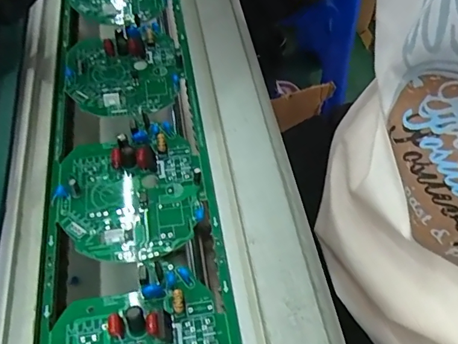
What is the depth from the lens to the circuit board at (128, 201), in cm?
26.4
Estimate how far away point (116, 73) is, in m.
0.319
